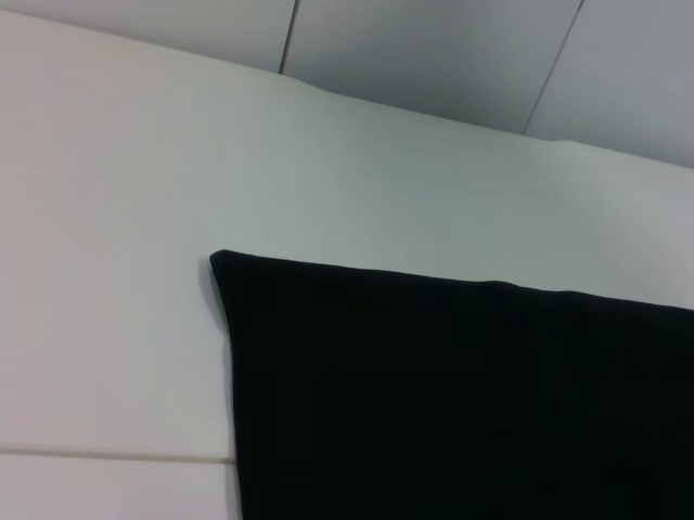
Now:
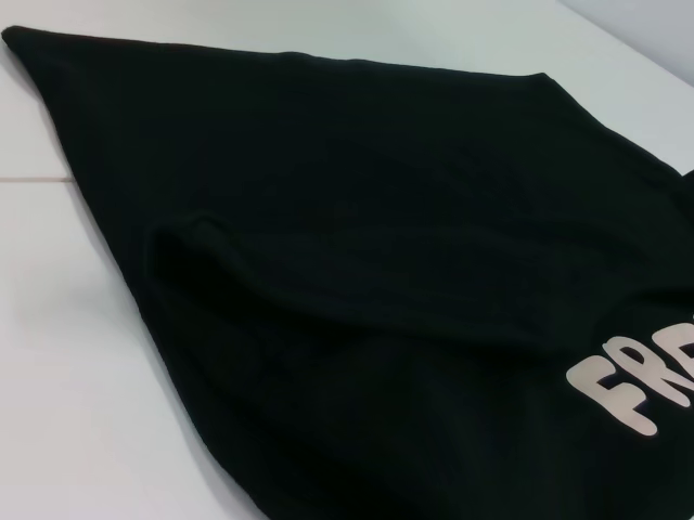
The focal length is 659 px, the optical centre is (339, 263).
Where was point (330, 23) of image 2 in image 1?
[544, 239]
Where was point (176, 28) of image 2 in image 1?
[379, 247]
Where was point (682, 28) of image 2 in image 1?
out of view
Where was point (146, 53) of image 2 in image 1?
[344, 281]
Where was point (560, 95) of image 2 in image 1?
out of view
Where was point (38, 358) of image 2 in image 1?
out of view
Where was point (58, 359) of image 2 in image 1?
out of view
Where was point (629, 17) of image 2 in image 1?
out of view
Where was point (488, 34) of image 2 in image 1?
out of view
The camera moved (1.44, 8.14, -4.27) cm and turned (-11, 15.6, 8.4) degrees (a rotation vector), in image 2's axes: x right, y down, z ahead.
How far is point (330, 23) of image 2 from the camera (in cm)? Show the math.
In image 1: (544, 239)
Lens distortion: small
With the camera's turn undone = (544, 239) rotated by (11, -15.6, -8.4) degrees = (347, 97)
Parallax in y = 97 - 23 = 74 px
Pixels from centre = 97 - 263 = -166 px
Depth = (focal length * move down - pixels from centre * move ahead) / parallax = (659 * 8.14 - (-166) * (-4.27)) / 74 = (5364.26 - 708.82) / 74 = 4655.44 / 74 = 62.9 cm
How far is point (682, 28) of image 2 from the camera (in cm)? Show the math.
In image 1: out of view, so can't triangulate
Depth: about 95.2 cm
